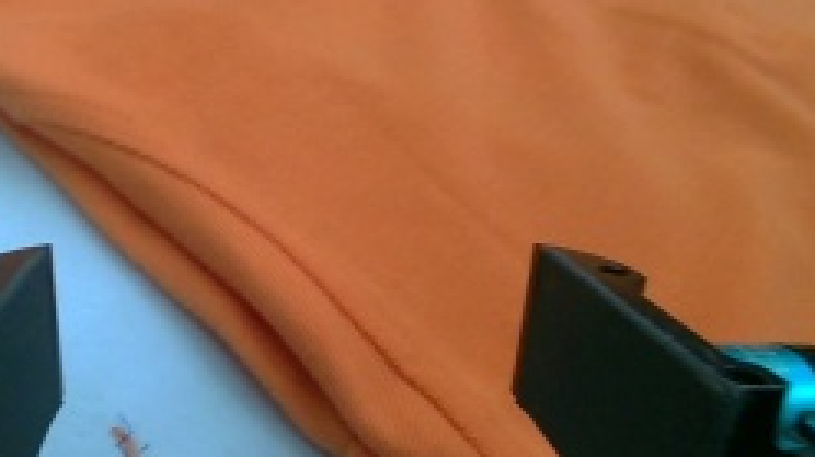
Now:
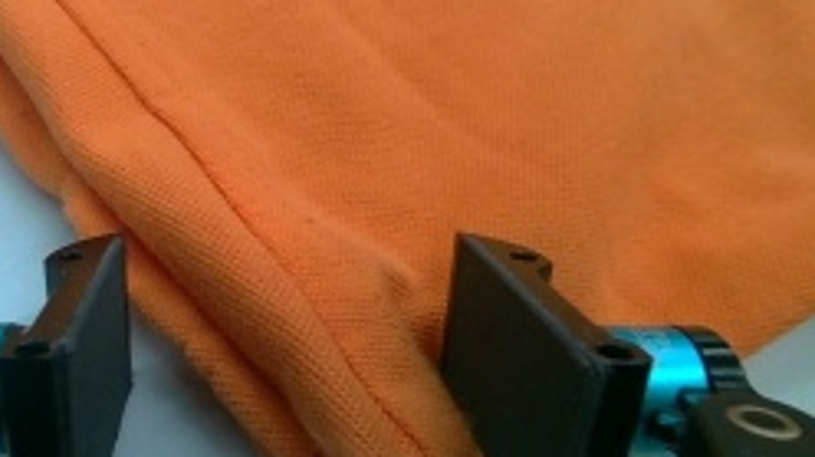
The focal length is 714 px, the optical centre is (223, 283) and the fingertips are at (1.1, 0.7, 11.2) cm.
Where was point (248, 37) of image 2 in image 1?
[453, 287]
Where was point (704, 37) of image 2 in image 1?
[802, 263]
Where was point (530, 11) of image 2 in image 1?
[670, 249]
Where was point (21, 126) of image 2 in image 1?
[297, 393]
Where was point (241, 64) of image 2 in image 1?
[454, 314]
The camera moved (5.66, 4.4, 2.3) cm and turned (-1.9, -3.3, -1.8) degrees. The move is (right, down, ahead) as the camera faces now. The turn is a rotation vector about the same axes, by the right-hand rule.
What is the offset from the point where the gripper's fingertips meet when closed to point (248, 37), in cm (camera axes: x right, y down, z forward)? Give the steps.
In image 1: (453, 287)
Lens distortion: small
With the camera's turn undone = (453, 287) rotated by (1.9, 3.3, 1.8) degrees = (499, 271)
Parallax in x = 499 - 248 = 251 px
Pixels from centre = 499 - 223 = 276 px
Depth = (focal length * move right - pixels from centre * move ahead) / parallax = (714 * 5.66 - 276 * 2.3) / 251 = (4041.24 - 634.8) / 251 = 3406.44 / 251 = 13.6 cm
Right of the camera = (x - centre x) * depth / focal length = (248 - 223) * 13.6 / 714 = 0.5 cm
Down from the camera = (y - centre y) * depth / focal length = (37 - 283) * 13.6 / 714 = -4.7 cm
From the fingertips = (right, down, depth) - fingertips = (0.5, -4.7, 13.6) - (1.1, 0.7, 11.2) = (-0.6, -5.4, 2.4) cm
Between the fingers? no
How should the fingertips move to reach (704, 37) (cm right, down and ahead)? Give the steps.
In image 1: (802, 263)
Lens distortion: small
With the camera's turn undone = (802, 263) rotated by (1.9, 3.3, 1.8) degrees = (875, 257)
Parallax in y = 257 - 37 = 220 px
Pixels from centre = 257 - 283 = -26 px
Depth = (focal length * move down - pixels from centre * move ahead) / parallax = (714 * 4.4 - (-26) * 2.3) / 220 = (3141.6 - (-59.8)) / 220 = 3201.4 / 220 = 14.6 cm
Right of the camera: about 10.0 cm
Down from the camera: about -5.1 cm
From the fingertips = (right, down, depth) - fingertips = (10.0, -5.1, 14.6) - (1.1, 0.7, 11.2) = (8.9, -5.8, 3.4) cm
Between the fingers? no
